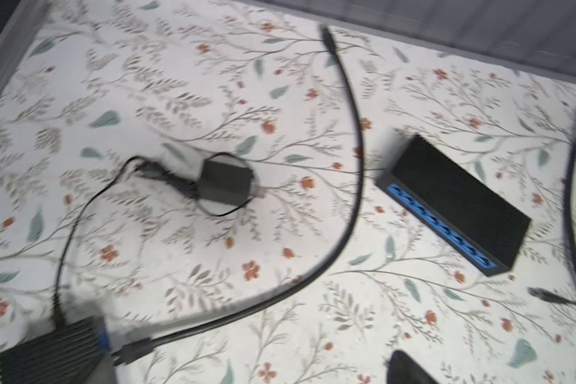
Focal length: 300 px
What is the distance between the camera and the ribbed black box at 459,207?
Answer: 30.0cm.
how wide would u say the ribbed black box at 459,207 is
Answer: 6.8cm.
